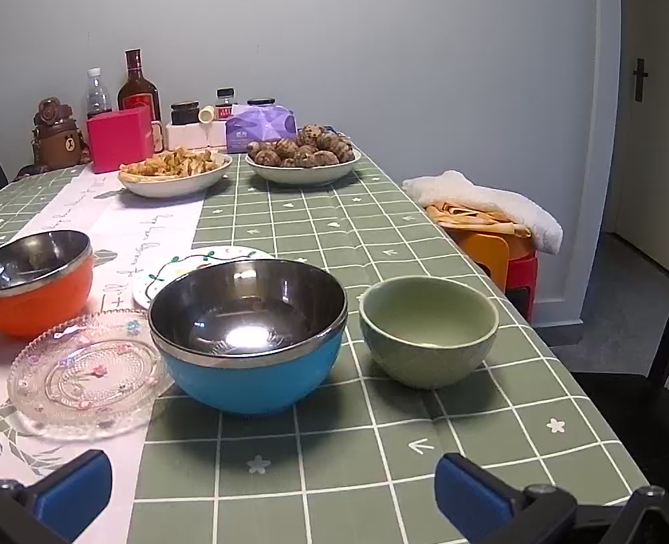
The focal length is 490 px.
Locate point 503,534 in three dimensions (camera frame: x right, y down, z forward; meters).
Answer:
(0.029, 0.041, 0.070)

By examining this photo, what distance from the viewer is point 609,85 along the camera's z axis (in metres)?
1.28

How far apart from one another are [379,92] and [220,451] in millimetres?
1105

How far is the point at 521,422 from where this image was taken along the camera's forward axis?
12.01 inches

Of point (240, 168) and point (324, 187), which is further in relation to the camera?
point (240, 168)

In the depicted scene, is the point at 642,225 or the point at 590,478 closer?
the point at 590,478

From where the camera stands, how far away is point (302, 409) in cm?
32.0

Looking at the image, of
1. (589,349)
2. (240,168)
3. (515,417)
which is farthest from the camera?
(589,349)

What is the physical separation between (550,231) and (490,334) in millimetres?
888

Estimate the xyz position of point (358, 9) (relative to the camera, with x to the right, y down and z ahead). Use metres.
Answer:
(0.075, -0.645, 1.112)

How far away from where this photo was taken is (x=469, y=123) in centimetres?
129.0

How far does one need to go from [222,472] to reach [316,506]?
0.06 meters

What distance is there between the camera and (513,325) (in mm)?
411

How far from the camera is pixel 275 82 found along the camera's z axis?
1.16 meters

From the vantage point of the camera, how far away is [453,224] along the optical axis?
3.460ft

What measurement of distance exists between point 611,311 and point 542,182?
2.635ft

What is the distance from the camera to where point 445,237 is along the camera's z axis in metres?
0.58

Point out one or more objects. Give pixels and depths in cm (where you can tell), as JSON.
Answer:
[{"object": "blue bowl", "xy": [248, 334], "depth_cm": 34.4}, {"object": "white patterned plate", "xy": [190, 267]}, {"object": "green bowl", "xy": [428, 331], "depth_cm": 37.7}, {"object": "orange bowl", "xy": [32, 282]}]
